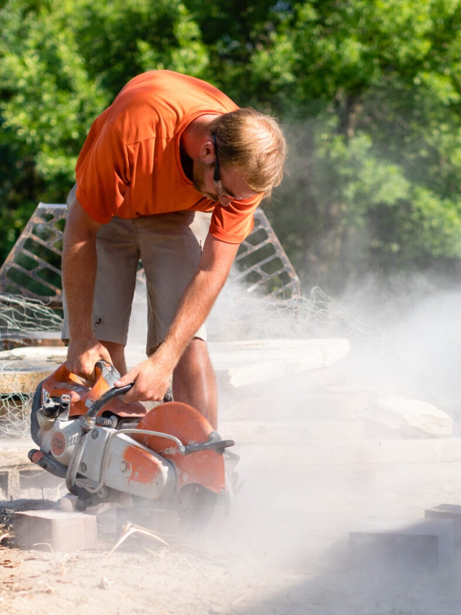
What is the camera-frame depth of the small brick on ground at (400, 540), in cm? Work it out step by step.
Edge pixels: (348, 543), (453, 543)
True size parallel to the image plane: about 37.1 cm
Apparent size = 453 - 348 = 105 px
Focal length: about 950 px
Depth = focal length * true size / apparent size = 950 * 37.1 / 105 = 335.7 cm
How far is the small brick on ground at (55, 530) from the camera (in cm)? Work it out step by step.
Edge pixels: (13, 528), (97, 531)
True size parallel to the image plane: about 31.3 cm
Apparent size = sqrt((97 - 13)^2 + (531 - 528)^2) = 84 px
Depth = focal length * true size / apparent size = 950 * 31.3 / 84 = 354.0 cm
